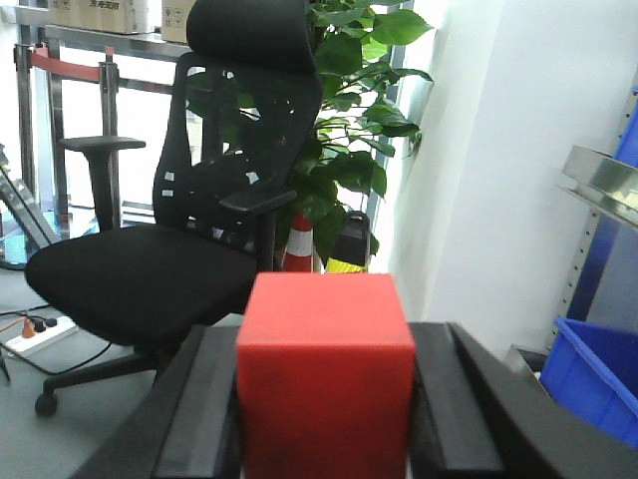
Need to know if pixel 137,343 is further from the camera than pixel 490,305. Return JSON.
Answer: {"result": false}
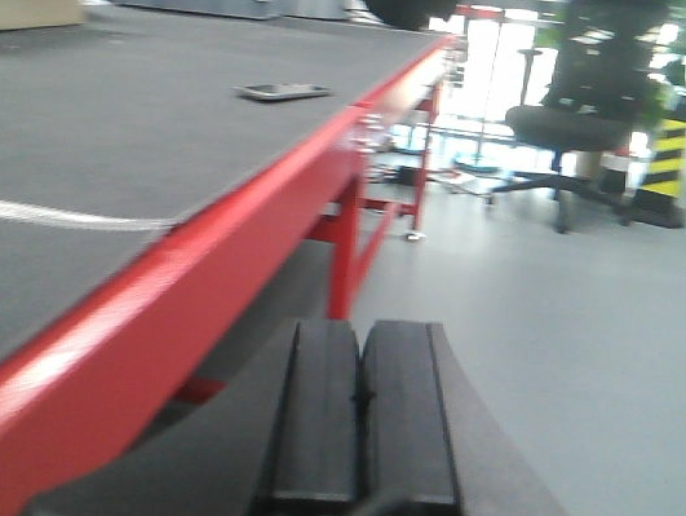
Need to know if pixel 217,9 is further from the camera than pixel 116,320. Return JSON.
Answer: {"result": true}
